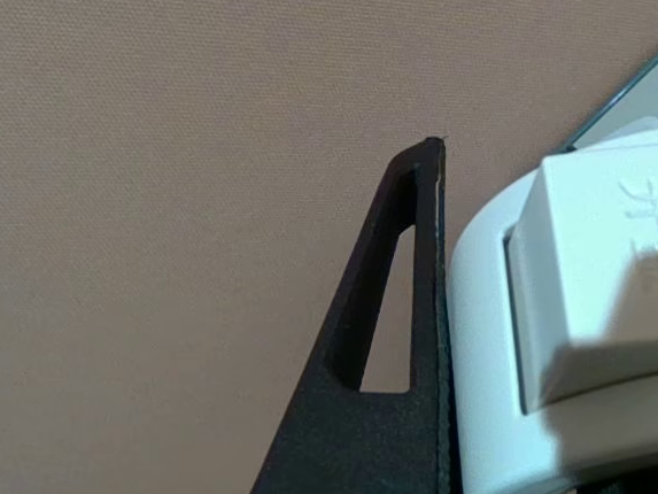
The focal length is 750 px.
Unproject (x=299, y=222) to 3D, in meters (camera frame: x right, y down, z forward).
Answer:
(-0.012, -0.011, 0.332)

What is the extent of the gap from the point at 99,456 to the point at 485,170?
234 mm

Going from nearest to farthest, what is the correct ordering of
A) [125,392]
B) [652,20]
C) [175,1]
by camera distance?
[175,1] < [652,20] < [125,392]

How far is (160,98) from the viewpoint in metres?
0.28

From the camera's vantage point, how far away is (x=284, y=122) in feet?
0.98

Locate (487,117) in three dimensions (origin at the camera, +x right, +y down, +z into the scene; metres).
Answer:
(0.070, -0.057, 0.321)

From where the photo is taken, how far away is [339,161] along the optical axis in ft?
1.04

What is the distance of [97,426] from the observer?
1.242ft

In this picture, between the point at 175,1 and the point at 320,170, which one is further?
the point at 320,170

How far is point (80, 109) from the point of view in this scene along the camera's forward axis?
27.9 cm

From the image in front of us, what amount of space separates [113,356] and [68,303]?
0.04 meters

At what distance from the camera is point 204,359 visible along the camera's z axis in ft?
1.21

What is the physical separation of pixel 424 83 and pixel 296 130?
56 millimetres

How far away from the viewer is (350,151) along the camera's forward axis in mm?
316

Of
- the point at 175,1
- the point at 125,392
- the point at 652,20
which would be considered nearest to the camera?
the point at 175,1

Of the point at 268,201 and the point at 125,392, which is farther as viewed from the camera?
the point at 125,392

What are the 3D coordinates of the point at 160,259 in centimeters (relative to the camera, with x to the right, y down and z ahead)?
(-6.9, 0.4, 32.6)

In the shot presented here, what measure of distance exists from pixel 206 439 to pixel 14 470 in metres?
0.09

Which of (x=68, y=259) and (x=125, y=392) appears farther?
(x=125, y=392)

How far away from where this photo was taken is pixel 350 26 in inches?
11.09

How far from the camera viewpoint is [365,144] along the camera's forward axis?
0.32 meters

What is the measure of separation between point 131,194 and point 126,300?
54 millimetres

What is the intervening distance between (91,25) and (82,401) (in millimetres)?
181
